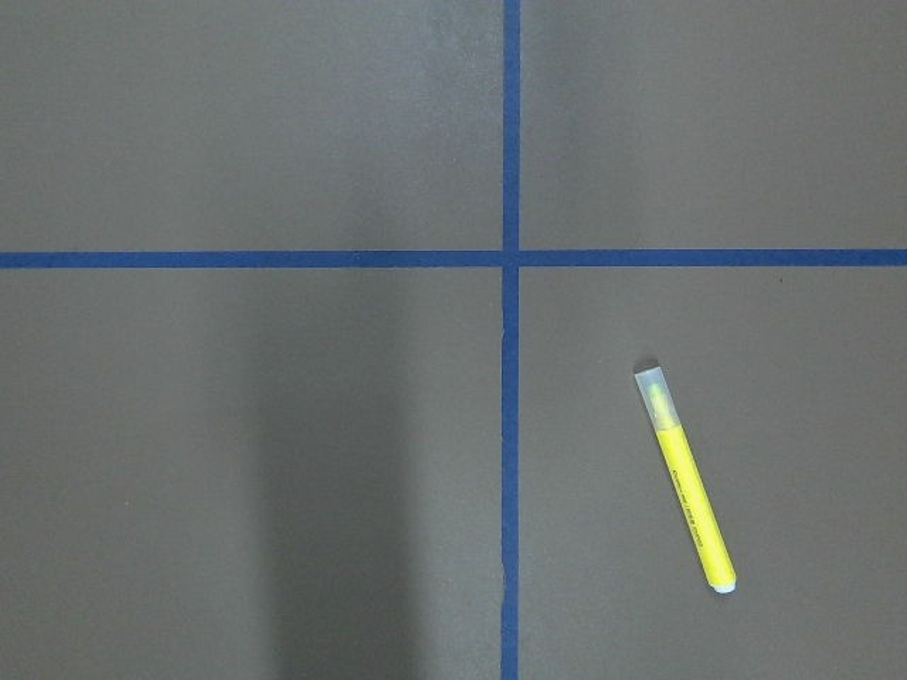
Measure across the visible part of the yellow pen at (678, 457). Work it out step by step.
Physical span: about 13.5 cm
Endpoints: (647, 367), (726, 592)
Span in the image = sqrt((726 - 647)^2 + (592 - 367)^2) = 238 px
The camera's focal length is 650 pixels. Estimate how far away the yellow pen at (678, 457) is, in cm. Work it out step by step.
Depth = focal length * physical span / span in the image = 650 * 13.5 / 238 = 36.9 cm
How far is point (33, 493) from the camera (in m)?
0.401
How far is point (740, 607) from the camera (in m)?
0.384
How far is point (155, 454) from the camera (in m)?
0.399
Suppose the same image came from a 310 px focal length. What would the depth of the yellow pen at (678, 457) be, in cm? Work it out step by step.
Depth = focal length * physical span / span in the image = 310 * 13.5 / 238 = 17.6 cm
